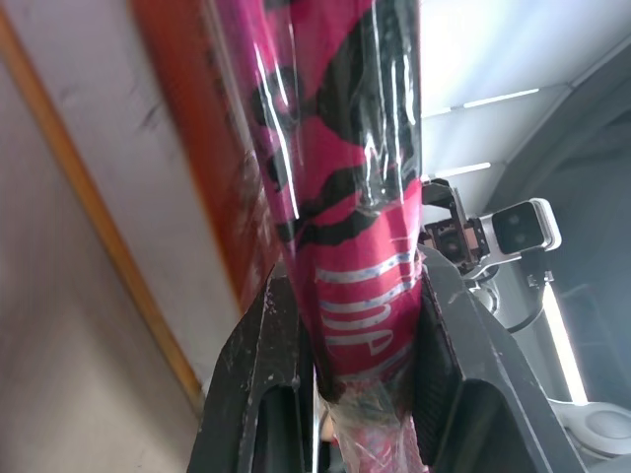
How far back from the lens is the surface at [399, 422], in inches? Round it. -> Approximately 3 inches.
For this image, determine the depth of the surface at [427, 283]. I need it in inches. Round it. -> Approximately 3 inches.
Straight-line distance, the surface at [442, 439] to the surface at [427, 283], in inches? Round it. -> Approximately 1 inch.
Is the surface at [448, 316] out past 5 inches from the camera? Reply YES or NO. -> NO.
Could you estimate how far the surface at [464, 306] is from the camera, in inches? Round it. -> Approximately 3 inches.
